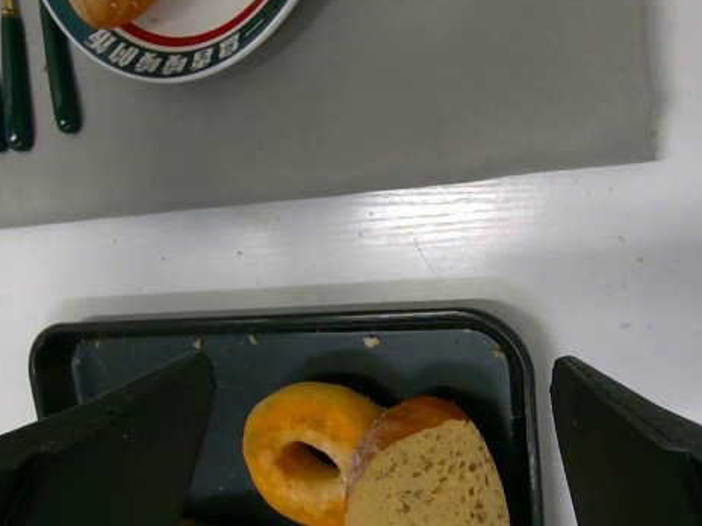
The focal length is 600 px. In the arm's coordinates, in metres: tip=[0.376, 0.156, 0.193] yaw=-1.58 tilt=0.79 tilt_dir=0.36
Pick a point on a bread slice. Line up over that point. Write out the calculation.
Bread slice: pixel (427, 516)
Spot straight below the gripper: (509, 281)
Error right in the picture ≈ -0.030 m
Error up in the picture ≈ -0.115 m
Picture right, in the arm's axes = (cos(yaw), sin(yaw)) = (cos(-1.58), sin(-1.58)) = (-0.009, -1.000)
Picture up, in the arm's axes = (-sin(yaw), cos(yaw)) = (1.000, -0.009)
Move = error right × picture right + error up × picture up = -0.030 × (-0.009, -1.000) + (-0.115) × (1.000, -0.009) = (-0.115, 0.031) m
Goal = tip + move = (0.376, 0.156) + (-0.115, 0.031) = (0.261, 0.187) m
Length of the move = √((-0.115)² + 0.031²) = 0.119 m
Already lined up (within 0.02 m)? 0.119 ≥ 0.02, so no
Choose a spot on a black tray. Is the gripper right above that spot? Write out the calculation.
Black tray: pixel (465, 357)
Spot straight below the gripper: (509, 281)
Error right in the picture ≈ -0.023 m
Error up in the picture ≈ -0.042 m
Picture right, in the arm's axes = (cos(yaw), sin(yaw)) = (cos(-1.58), sin(-1.58)) = (-0.009, -1.000)
Picture up, in the arm's axes = (-sin(yaw), cos(yaw)) = (1.000, -0.009)
Move = error right × picture right + error up × picture up = -0.023 × (-0.009, -1.000) + (-0.042) × (1.000, -0.009) = (-0.042, 0.023) m
Goal = tip + move = (0.376, 0.156) + (-0.042, 0.023) = (0.334, 0.179) m
Length of the move = √((-0.042)² + 0.023²) = 0.048 m
Lined up (within 0.02 m)? 0.048 ≥ 0.02, so no
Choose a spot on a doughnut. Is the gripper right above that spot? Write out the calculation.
Doughnut: pixel (306, 428)
Spot straight below the gripper: (509, 281)
Error right in the picture ≈ -0.100 m
Error up in the picture ≈ -0.079 m
Picture right, in the arm's axes = (cos(yaw), sin(yaw)) = (cos(-1.58), sin(-1.58)) = (-0.009, -1.000)
Picture up, in the arm's axes = (-sin(yaw), cos(yaw)) = (1.000, -0.009)
Move = error right × picture right + error up × picture up = -0.100 × (-0.009, -1.000) + (-0.079) × (1.000, -0.009) = (-0.078, 0.101) m
Goal = tip + move = (0.376, 0.156) + (-0.078, 0.101) = (0.298, 0.257) m
Length of the move = √((-0.078)² + 0.101²) = 0.128 m
Lined up (within 0.02 m)? 0.128 ≥ 0.02, so no
